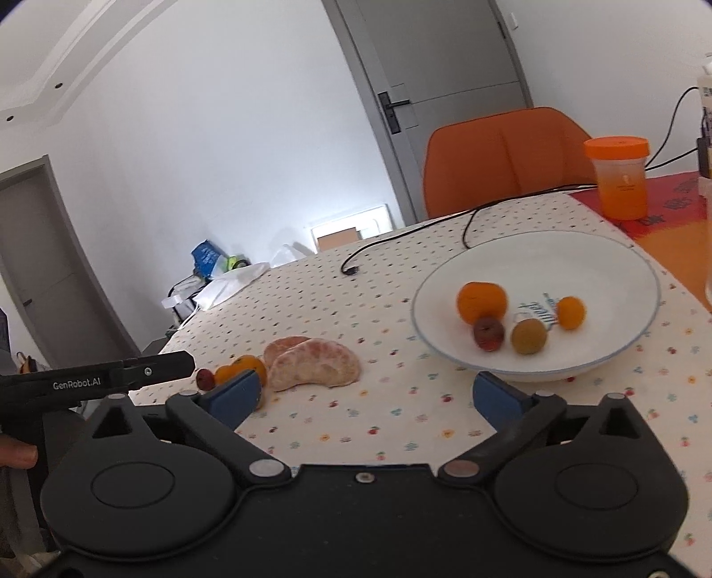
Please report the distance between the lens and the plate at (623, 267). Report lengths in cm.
22
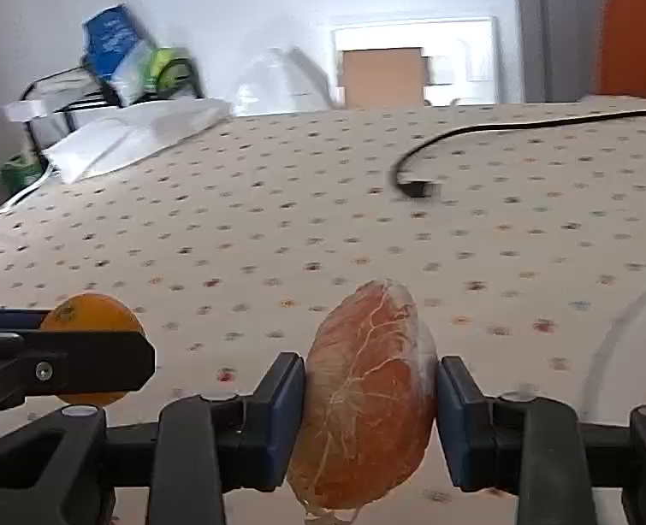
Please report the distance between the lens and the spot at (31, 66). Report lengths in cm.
219
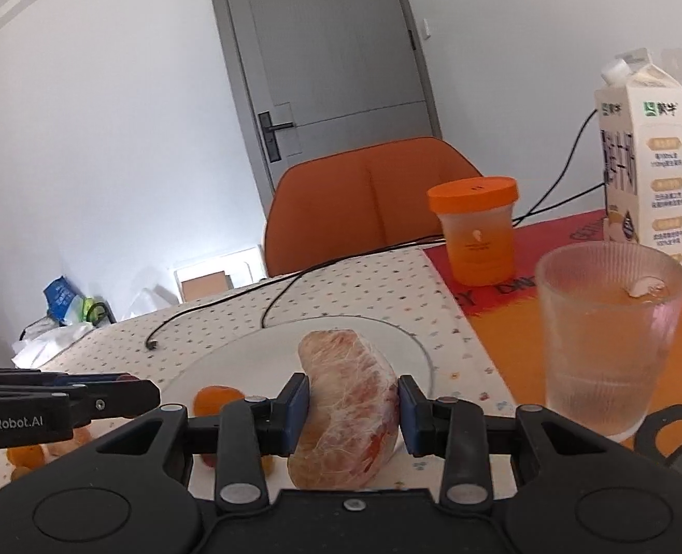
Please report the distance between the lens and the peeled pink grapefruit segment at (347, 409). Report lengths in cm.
12
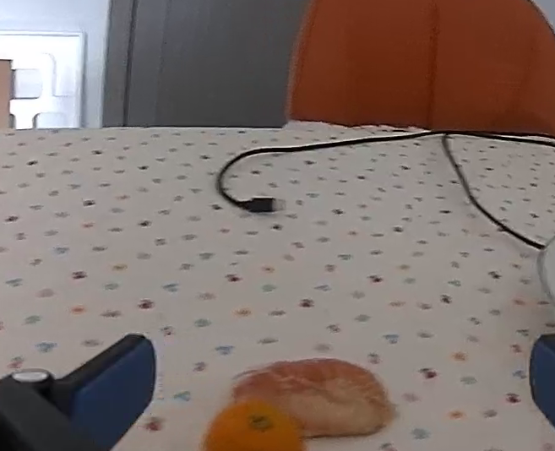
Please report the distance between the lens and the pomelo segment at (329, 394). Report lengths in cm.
27
